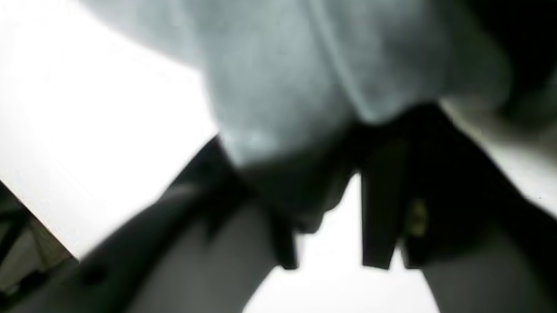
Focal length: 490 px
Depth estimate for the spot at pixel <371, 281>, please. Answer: 7.9in.
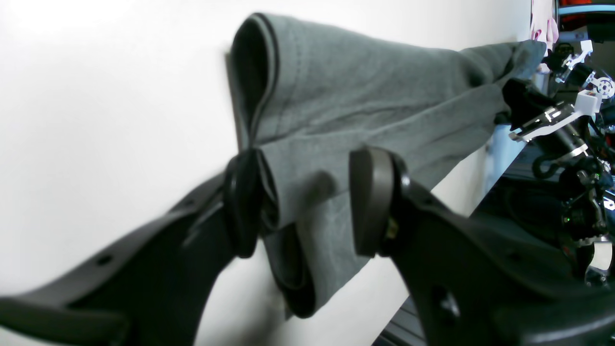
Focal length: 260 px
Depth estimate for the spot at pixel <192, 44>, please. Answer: 4.3in.
